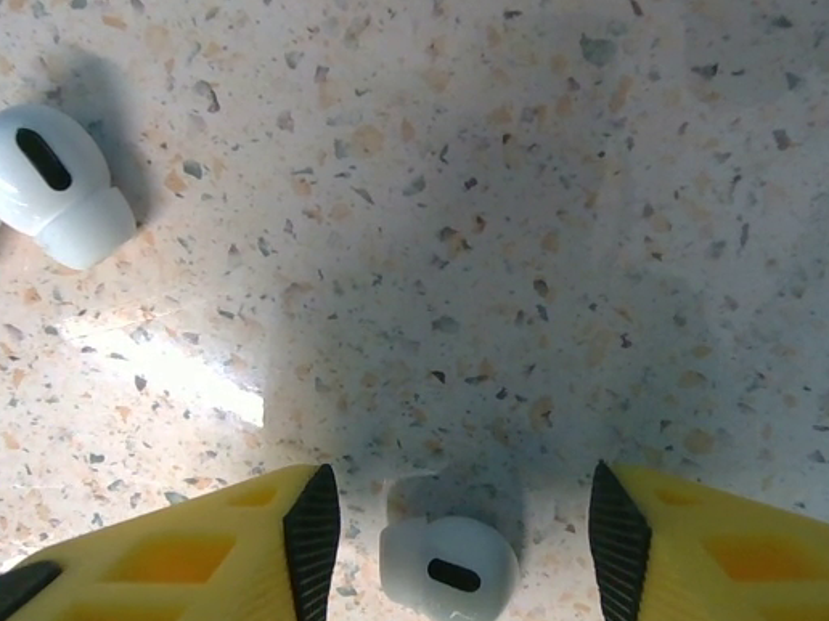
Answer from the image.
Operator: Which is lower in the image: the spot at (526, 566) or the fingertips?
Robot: the spot at (526, 566)
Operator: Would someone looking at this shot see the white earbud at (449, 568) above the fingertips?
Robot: no
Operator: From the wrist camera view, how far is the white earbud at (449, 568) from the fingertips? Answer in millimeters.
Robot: 10 millimeters
